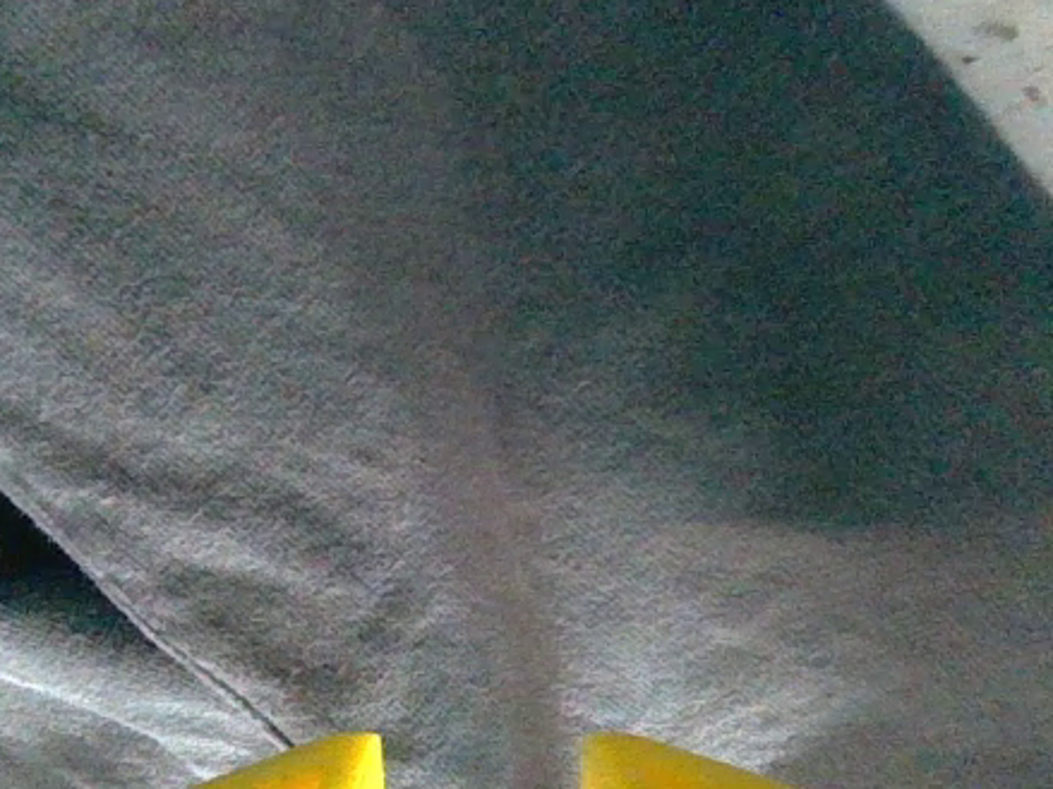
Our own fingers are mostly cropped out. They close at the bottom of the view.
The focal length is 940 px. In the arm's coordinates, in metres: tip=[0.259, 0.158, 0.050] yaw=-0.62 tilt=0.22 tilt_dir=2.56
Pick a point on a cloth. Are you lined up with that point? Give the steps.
Cloth: pixel (416, 327)
Where the gripper would land: (544, 550)
Offset right in the picture ≈ -0.016 m
Offset up in the picture ≈ 0.031 m
Picture right, in the arm's axes = (cos(yaw), sin(yaw)) = (cos(-0.62), sin(-0.62)) = (0.814, -0.581)
Picture up, in the arm's axes = (-sin(yaw), cos(yaw)) = (0.581, 0.814)
Move = offset right × picture right + offset up × picture up = -0.016 × (0.814, -0.581) + 0.031 × (0.581, 0.814) = (0.005, 0.035) m
New position = tip + move = (0.259, 0.158) + (0.005, 0.035) = (0.264, 0.193) m
Length of the move = √(0.005² + 0.035²) = 0.035 m
Lined up (within 0.02 m)? 0.035 ≥ 0.02, so no
